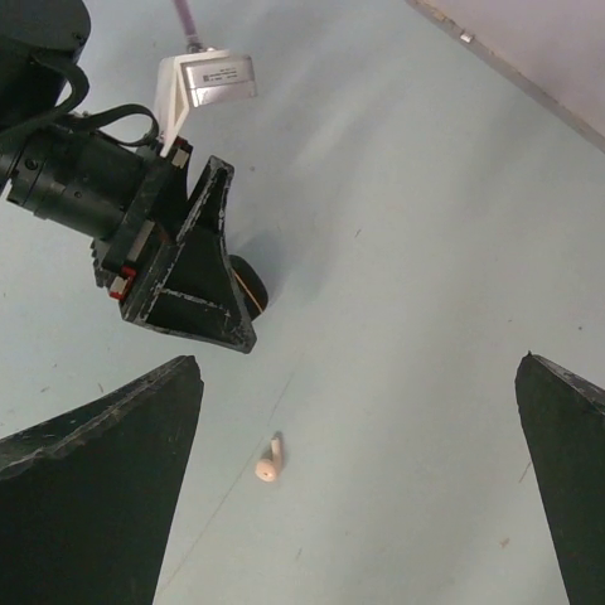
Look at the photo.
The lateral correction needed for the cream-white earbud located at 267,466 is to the left.
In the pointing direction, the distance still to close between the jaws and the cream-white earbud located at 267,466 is 7.7 cm.
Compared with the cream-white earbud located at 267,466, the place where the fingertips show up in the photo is higher.
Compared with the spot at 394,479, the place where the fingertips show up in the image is higher.
